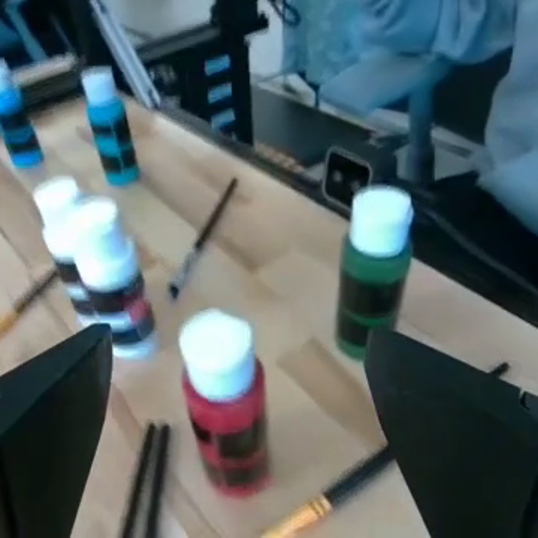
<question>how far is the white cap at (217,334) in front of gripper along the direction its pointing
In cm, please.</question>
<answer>6.3</answer>
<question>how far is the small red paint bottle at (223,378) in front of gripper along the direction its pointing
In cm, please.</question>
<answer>5.3</answer>
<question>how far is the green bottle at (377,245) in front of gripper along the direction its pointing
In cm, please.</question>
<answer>12.0</answer>
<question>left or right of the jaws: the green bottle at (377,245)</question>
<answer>right</answer>
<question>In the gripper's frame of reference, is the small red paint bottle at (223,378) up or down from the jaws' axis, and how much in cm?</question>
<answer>down: 3.9</answer>
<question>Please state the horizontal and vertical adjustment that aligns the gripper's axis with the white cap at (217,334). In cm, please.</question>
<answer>left: 0.4 and down: 2.6</answer>
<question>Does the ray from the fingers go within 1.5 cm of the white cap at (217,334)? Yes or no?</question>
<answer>No.</answer>
